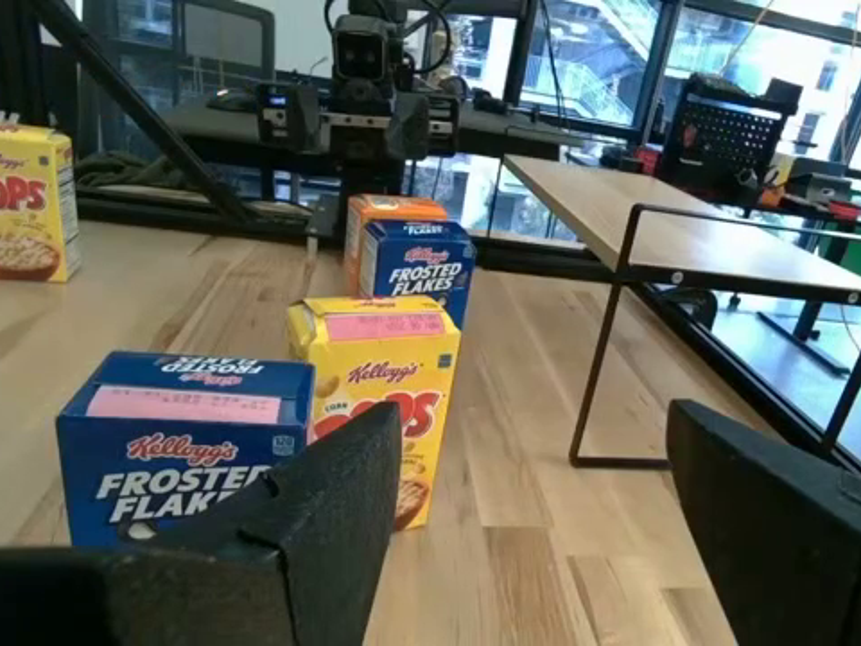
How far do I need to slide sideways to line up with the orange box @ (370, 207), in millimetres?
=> Left: 99 millimetres.
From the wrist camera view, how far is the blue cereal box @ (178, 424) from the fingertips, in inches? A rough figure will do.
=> About 5 inches.
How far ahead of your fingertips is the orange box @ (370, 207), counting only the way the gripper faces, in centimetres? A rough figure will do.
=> About 35 centimetres.
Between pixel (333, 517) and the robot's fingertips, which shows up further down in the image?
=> Pixel (333, 517).
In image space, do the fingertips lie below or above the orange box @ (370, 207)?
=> Below.
